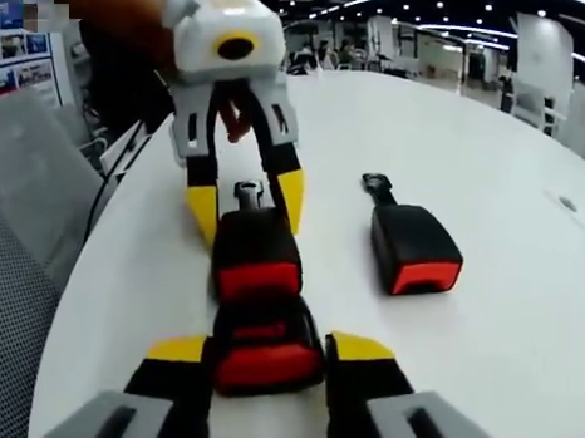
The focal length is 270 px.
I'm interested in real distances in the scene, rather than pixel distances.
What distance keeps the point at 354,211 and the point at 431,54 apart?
6469mm

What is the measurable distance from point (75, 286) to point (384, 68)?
242.56 inches

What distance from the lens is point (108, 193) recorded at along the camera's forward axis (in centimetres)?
27.6

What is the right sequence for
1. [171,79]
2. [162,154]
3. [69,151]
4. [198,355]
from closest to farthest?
1. [198,355]
2. [171,79]
3. [69,151]
4. [162,154]

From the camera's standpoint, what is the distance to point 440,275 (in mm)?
140

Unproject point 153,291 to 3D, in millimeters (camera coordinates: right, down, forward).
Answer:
(-92, 50, 157)

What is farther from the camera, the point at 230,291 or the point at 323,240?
the point at 323,240

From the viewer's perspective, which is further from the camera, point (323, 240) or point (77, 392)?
point (323, 240)

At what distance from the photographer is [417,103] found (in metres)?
0.656

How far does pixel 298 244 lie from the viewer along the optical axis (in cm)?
19.6

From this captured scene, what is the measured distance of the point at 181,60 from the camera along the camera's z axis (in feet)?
0.454

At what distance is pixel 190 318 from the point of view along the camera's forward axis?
142mm

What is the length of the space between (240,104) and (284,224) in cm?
11.4

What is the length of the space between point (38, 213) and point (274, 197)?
233 mm

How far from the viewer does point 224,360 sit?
0.318 ft

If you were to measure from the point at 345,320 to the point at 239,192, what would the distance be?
0.153 meters

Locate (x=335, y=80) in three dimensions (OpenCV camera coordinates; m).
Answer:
(0.202, -0.593, 1.029)

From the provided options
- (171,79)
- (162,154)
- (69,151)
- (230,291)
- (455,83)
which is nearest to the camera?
(230,291)

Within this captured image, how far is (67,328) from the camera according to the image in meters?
0.121

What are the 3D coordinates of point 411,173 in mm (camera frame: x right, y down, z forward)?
(140, -52, 287)

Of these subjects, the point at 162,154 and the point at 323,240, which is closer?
the point at 323,240

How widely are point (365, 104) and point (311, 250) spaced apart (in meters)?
0.538

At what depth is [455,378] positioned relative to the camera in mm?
103
